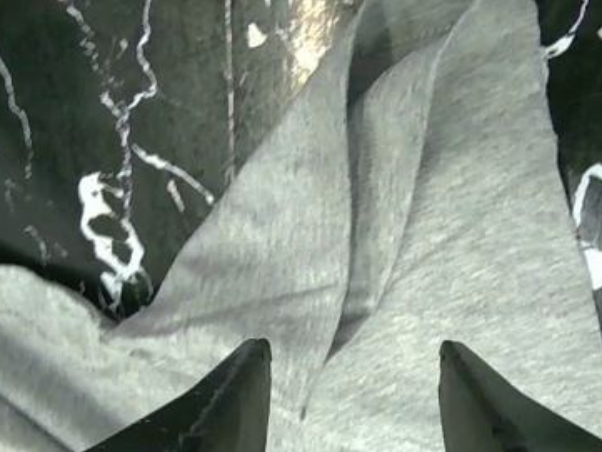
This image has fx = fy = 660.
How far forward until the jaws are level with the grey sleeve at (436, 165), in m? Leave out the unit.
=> 0.065
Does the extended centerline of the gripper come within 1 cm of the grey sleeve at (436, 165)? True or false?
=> false
